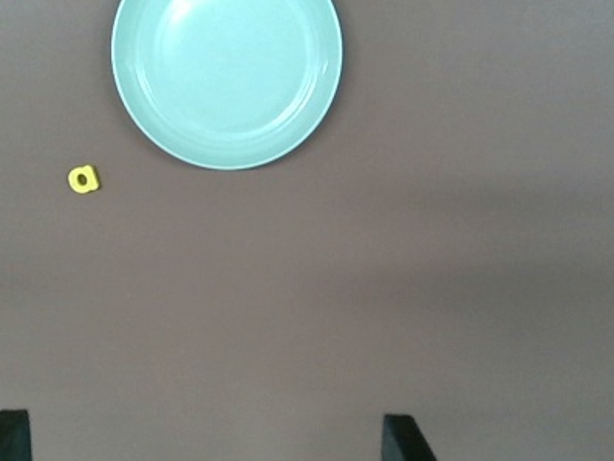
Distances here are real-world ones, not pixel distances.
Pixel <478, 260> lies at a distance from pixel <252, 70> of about 28 cm.
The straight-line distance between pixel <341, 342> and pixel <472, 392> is 15 cm.
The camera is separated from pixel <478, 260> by 60 cm.
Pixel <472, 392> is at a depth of 64 cm.
